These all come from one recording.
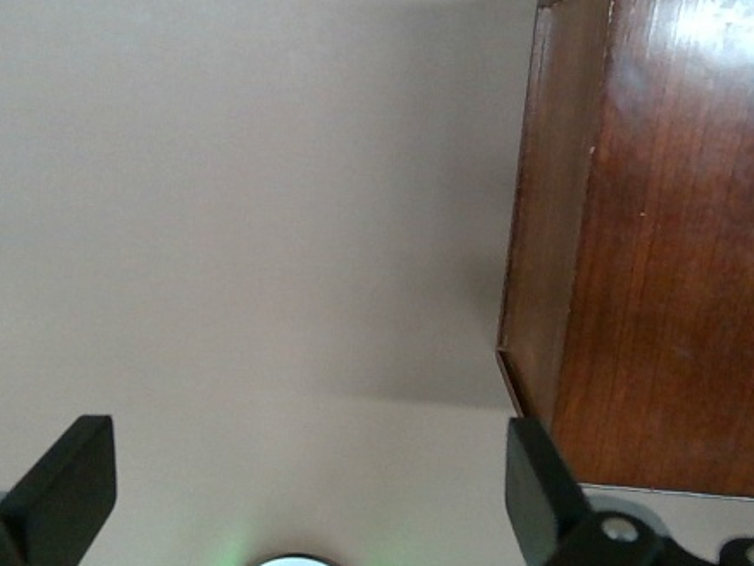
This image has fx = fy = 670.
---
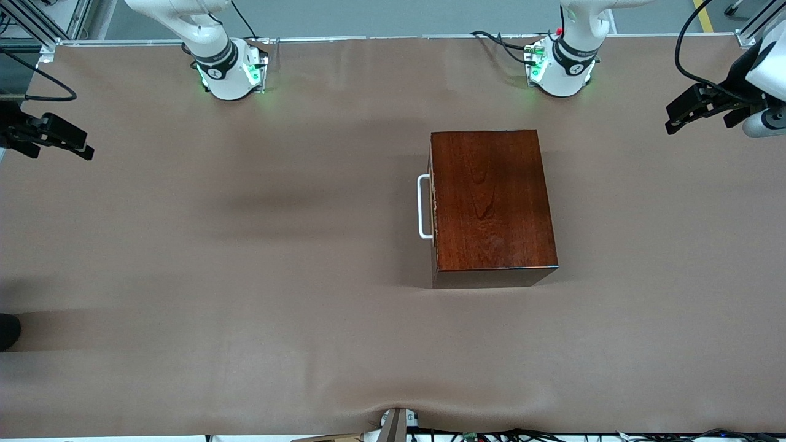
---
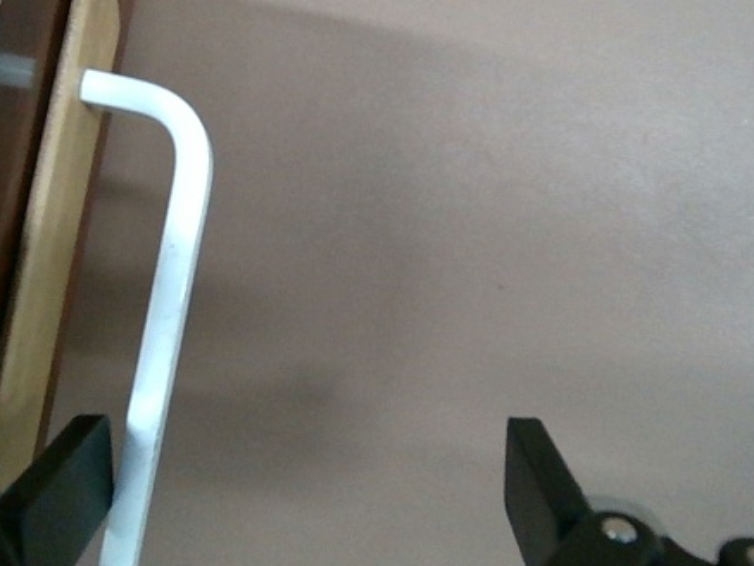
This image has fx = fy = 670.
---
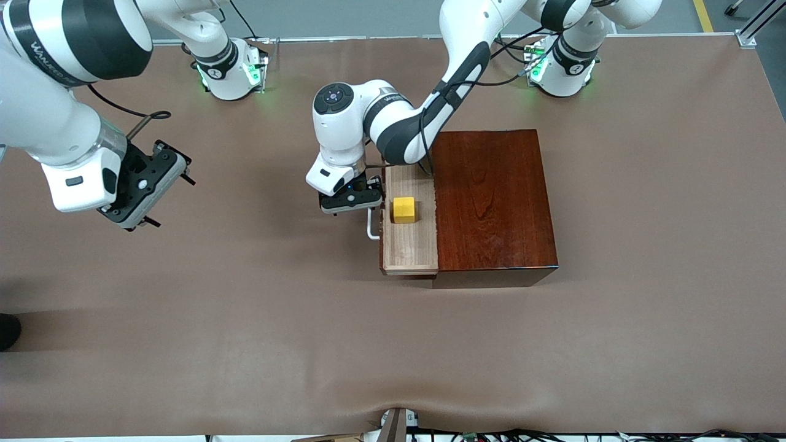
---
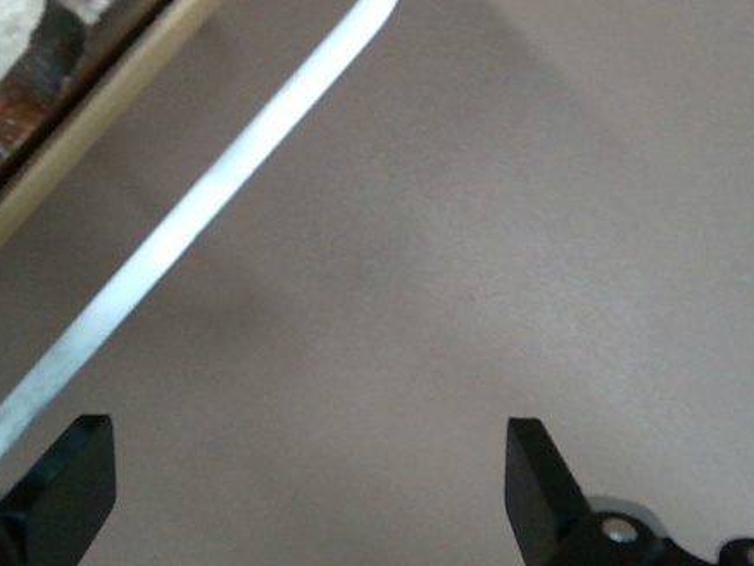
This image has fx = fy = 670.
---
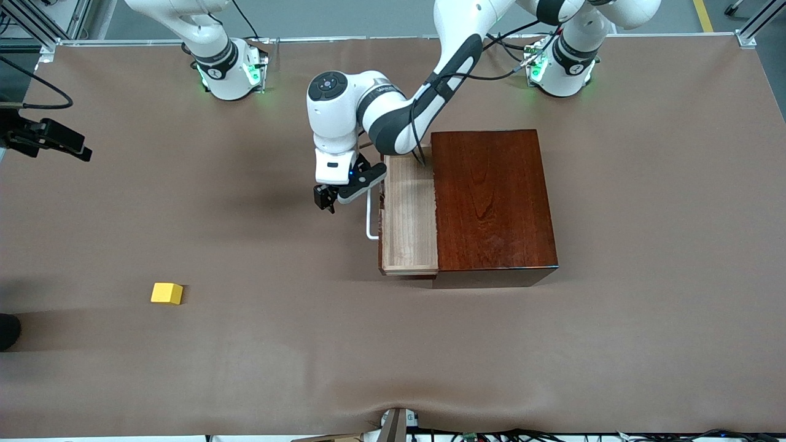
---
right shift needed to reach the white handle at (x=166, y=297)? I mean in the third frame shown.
No.
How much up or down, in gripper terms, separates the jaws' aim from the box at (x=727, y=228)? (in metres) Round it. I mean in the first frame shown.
0.02 up
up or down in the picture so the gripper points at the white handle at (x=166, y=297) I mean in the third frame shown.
up
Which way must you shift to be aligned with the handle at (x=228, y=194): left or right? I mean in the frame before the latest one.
left
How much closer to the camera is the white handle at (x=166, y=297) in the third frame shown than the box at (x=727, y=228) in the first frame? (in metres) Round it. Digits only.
0.27
